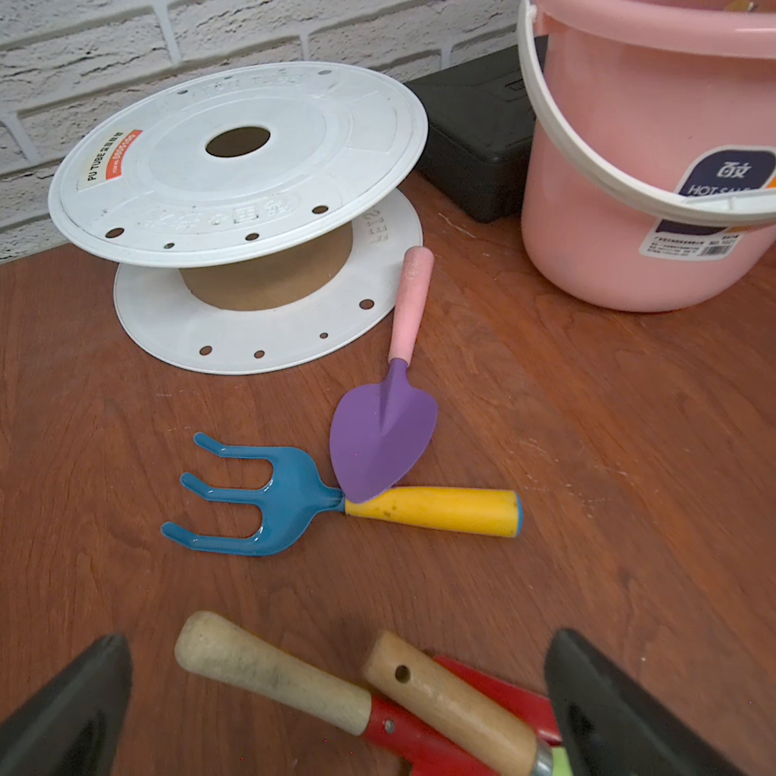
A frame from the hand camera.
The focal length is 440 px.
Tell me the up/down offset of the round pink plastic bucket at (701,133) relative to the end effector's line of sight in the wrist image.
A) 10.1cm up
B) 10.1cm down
A
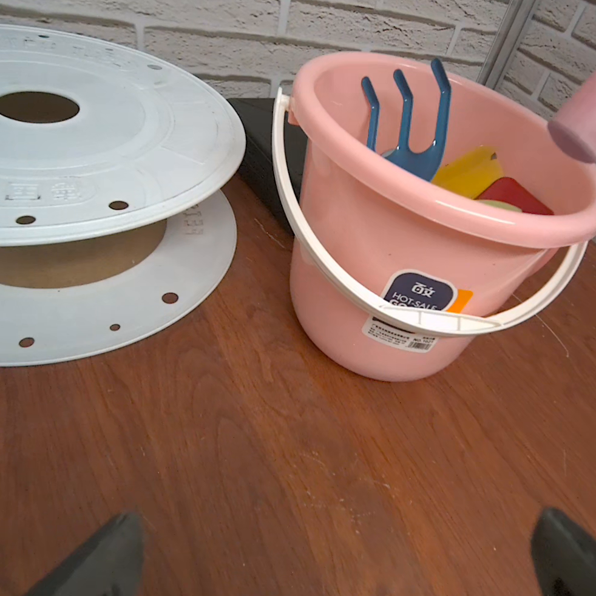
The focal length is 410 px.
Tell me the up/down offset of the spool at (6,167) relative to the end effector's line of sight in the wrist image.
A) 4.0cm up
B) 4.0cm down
A
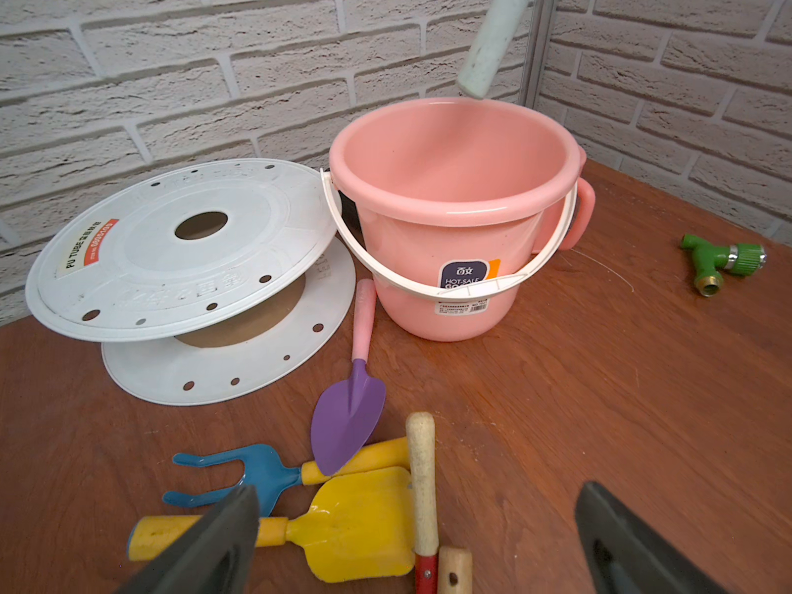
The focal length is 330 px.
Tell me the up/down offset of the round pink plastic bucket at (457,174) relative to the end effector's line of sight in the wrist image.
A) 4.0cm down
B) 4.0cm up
B
